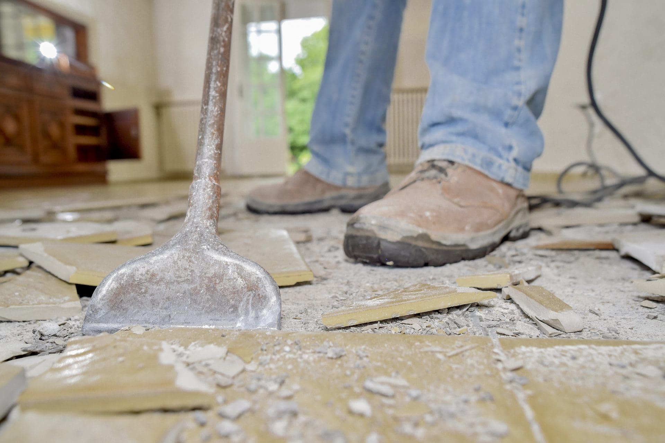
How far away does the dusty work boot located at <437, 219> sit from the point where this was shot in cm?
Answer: 72.7cm
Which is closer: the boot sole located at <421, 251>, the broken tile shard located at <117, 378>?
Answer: the broken tile shard
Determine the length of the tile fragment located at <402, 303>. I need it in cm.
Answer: 17.4cm
